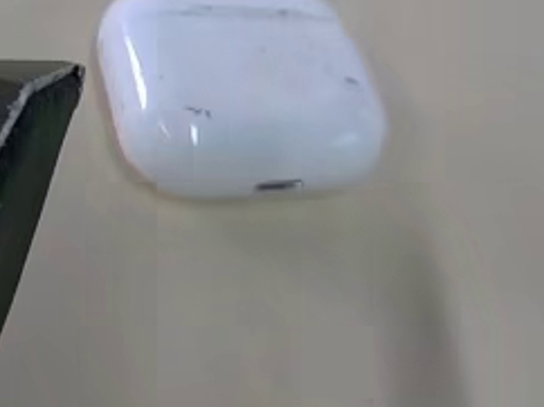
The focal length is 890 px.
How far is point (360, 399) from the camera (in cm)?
13.4
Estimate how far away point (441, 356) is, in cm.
14.2
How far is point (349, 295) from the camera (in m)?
0.14
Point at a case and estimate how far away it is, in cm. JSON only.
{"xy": [241, 91], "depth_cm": 15.2}
